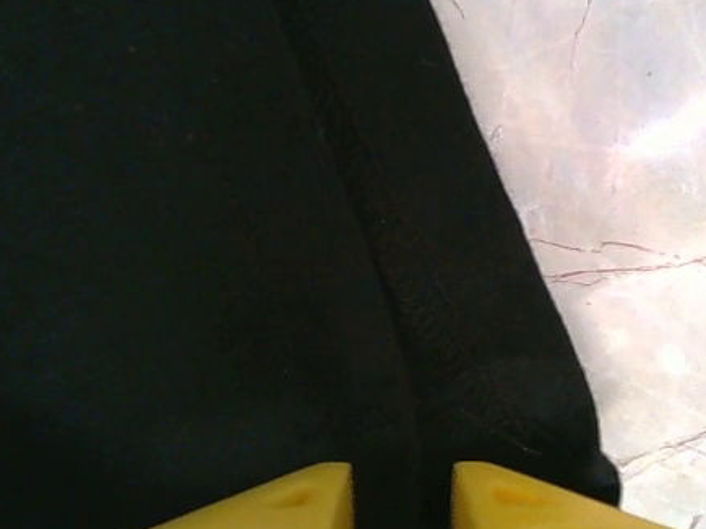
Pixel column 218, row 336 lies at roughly 9.0 cm from the camera.
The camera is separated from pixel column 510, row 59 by 8.3 cm.
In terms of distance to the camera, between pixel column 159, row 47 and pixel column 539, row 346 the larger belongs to pixel column 539, row 346.
